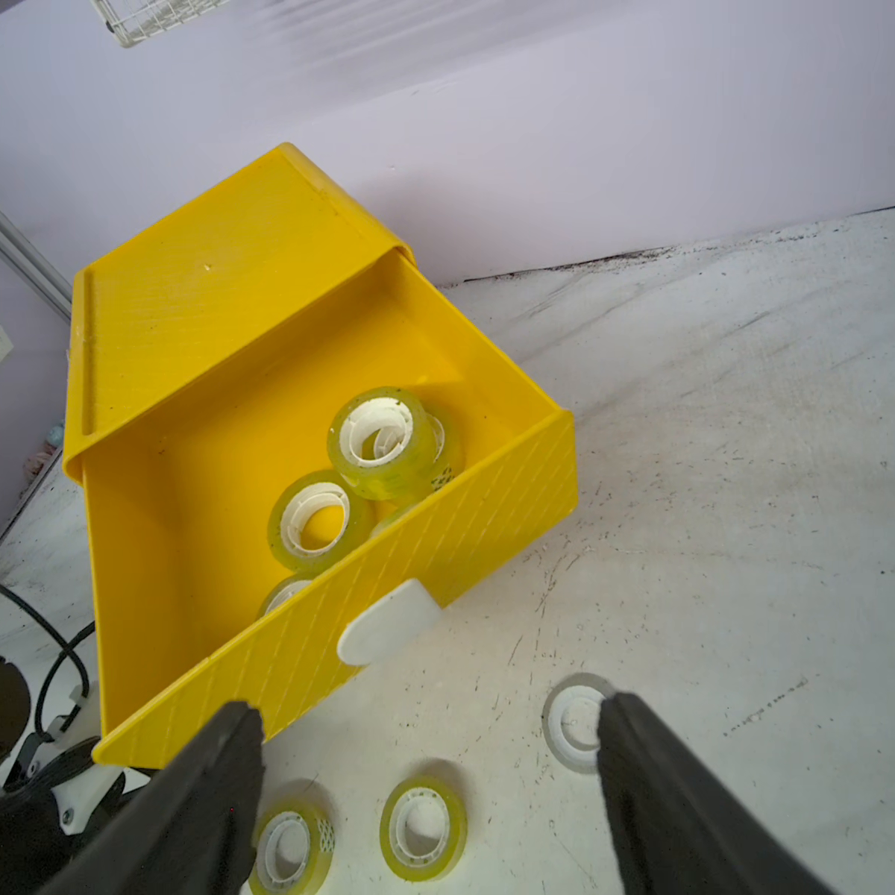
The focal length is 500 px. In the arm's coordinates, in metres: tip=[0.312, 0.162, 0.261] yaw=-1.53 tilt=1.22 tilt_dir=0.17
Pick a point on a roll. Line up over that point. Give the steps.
Roll: pixel (426, 822)
Where the gripper would land: (577, 852)
Gap right in the picture ≈ -0.084 m
Gap up in the picture ≈ 0.014 m
Picture right, in the arm's axes = (cos(yaw), sin(yaw)) = (cos(-1.53), sin(-1.53)) = (0.041, -0.999)
Picture up, in the arm's axes = (-sin(yaw), cos(yaw)) = (0.999, 0.041)
Move = gap right × picture right + gap up × picture up = -0.084 × (0.041, -0.999) + 0.014 × (0.999, 0.041) = (0.011, 0.084) m
Target = tip + move = (0.312, 0.162) + (0.011, 0.084) = (0.323, 0.246) m
Length of the move = √(0.011² + 0.084²) = 0.085 m
Lined up before moving (within 0.02 m)? 0.085 ≥ 0.02, so no
